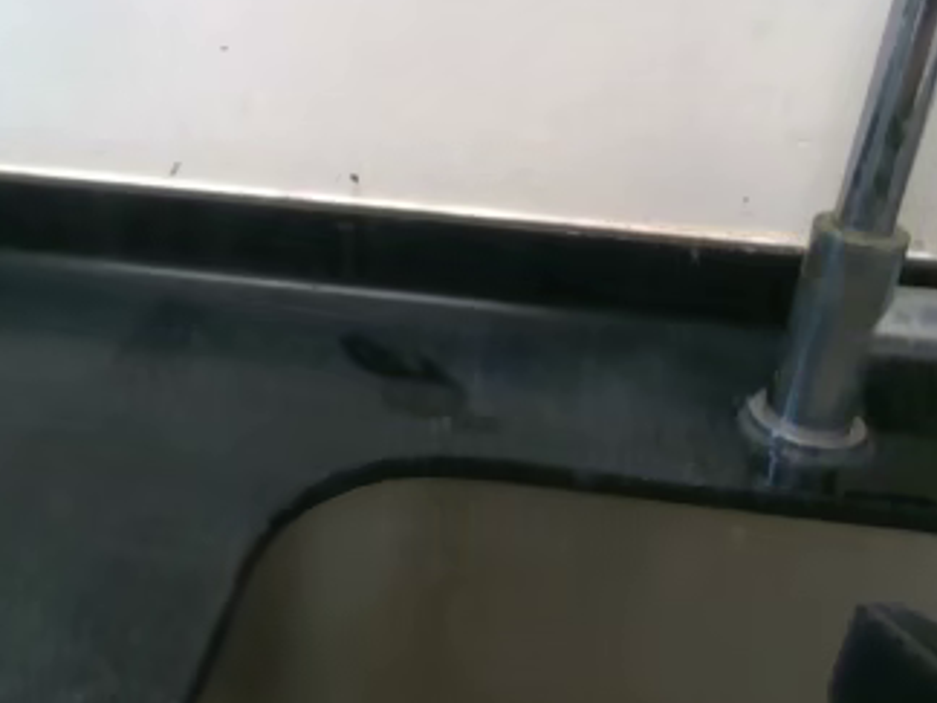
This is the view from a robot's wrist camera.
### Range to the faucet?
384 millimeters.

### Which way should I jog the tool to line it up with the faucet, left or right?
Right.

